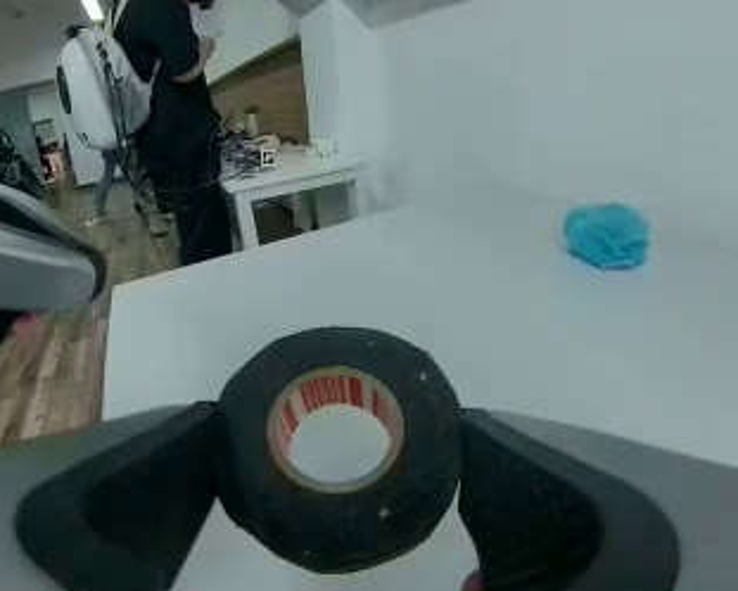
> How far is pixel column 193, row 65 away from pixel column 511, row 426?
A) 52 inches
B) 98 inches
A)
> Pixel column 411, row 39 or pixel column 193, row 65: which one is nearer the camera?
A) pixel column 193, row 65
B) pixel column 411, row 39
A)
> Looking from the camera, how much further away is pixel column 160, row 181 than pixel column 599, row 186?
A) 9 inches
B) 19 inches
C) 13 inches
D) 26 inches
C)
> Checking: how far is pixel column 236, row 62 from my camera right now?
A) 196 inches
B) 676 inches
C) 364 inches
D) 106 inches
D)
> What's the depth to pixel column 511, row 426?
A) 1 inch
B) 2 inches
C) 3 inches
C)
